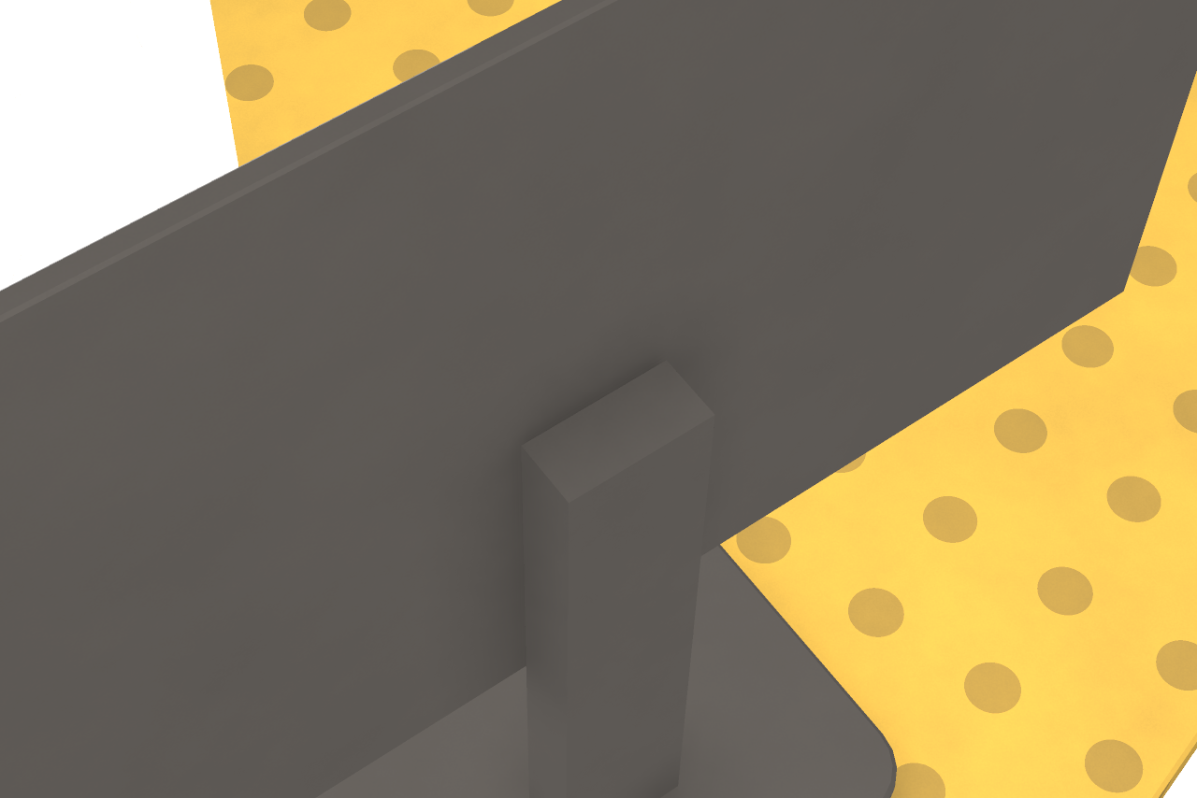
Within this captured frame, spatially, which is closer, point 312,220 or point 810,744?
point 312,220

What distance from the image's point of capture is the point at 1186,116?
3.850ft

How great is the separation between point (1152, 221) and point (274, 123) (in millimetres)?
423

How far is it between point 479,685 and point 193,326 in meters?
0.287

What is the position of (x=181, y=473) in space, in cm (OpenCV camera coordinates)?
(-10.9, 1.9, 62.8)

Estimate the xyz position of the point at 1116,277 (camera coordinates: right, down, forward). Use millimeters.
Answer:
(201, -47, 933)

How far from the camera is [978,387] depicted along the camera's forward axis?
108.2 cm

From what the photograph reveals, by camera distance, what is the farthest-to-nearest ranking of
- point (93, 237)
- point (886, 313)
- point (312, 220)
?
1. point (93, 237)
2. point (886, 313)
3. point (312, 220)

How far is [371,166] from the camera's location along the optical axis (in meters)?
0.583

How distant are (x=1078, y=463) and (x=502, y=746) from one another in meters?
0.290

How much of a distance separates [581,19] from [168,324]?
12.6 cm

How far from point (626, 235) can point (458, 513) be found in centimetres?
11.2

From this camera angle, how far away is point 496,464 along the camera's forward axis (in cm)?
73.1

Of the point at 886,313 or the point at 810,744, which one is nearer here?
the point at 886,313

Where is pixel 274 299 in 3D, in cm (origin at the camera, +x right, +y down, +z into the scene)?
(-8.1, -2.5, 59.8)

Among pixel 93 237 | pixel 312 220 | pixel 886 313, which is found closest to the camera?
pixel 312 220

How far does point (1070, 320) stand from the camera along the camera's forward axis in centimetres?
93.6

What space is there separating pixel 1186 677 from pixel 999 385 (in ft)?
0.527

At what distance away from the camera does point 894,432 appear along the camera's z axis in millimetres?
908

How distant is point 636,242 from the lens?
68.7cm

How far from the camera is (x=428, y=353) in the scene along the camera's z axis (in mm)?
661

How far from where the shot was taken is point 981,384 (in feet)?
3.554
